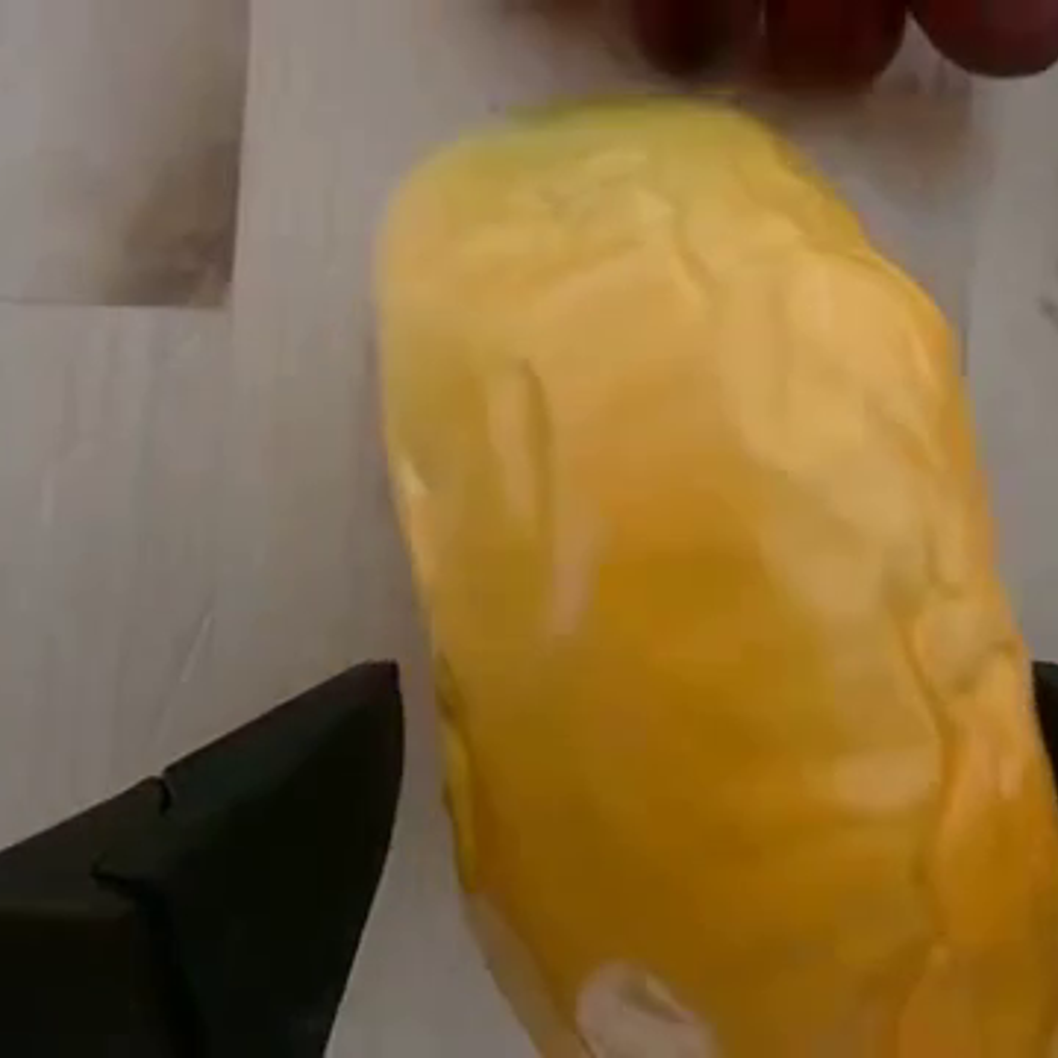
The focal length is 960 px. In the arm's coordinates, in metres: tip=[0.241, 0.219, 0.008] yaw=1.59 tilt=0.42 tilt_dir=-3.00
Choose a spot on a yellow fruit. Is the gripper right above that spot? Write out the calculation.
Yellow fruit: at (721, 559)
Where the gripper would land: (697, 695)
Error right in the picture ≈ 0.001 m
Error up in the picture ≈ 0.014 m
Picture right, in the arm's axes = (cos(yaw), sin(yaw)) = (cos(1.59), sin(1.59)) = (-0.019, 1.000)
Picture up, in the arm's axes = (-sin(yaw), cos(yaw)) = (-1.000, -0.019)
Move = error right × picture right + error up × picture up = 0.001 × (-0.019, 1.000) + 0.014 × (-1.000, -0.019) = (-0.014, 0.001) m
Goal = tip + move = (0.241, 0.219) + (-0.014, 0.001) = (0.227, 0.220) m
Distance to move = √((-0.014)² + 0.001²) = 0.014 m
Lined up (within 0.02 m)? 0.014 < 0.02, so yes
